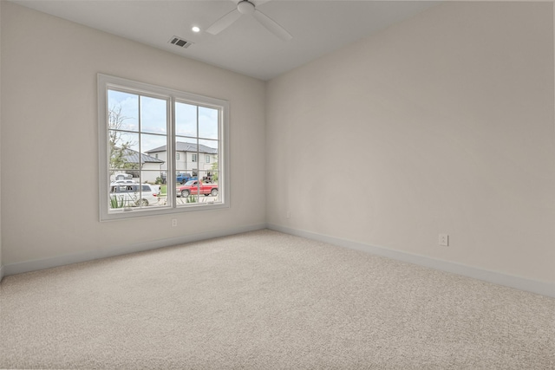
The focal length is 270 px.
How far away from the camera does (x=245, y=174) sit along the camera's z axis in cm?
471

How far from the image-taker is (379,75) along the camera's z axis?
3.29 metres

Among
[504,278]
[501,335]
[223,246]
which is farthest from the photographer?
[223,246]

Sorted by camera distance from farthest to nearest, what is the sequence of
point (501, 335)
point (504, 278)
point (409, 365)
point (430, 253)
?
1. point (430, 253)
2. point (504, 278)
3. point (501, 335)
4. point (409, 365)

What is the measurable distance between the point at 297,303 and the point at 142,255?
2271 mm

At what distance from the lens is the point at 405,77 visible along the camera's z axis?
306 centimetres

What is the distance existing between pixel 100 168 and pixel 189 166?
1.21 meters

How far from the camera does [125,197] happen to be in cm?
352

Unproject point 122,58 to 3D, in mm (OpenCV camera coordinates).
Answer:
(-1963, -1606, 3365)

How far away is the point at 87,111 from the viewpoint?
3117 millimetres

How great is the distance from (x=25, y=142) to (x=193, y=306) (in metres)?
2.51

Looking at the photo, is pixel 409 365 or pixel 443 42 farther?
pixel 443 42

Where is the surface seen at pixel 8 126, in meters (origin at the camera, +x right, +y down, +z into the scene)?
(-2.70, -0.58, 2.66)

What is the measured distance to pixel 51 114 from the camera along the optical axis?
9.48ft

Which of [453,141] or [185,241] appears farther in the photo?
[185,241]

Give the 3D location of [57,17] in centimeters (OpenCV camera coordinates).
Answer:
(-242, -184, 292)

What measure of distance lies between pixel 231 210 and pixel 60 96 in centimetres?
269

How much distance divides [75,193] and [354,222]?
3450 mm

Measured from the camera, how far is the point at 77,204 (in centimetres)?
307

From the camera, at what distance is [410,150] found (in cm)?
304

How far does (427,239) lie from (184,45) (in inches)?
152

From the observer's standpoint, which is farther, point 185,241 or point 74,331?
point 185,241

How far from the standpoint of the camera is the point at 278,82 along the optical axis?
468cm
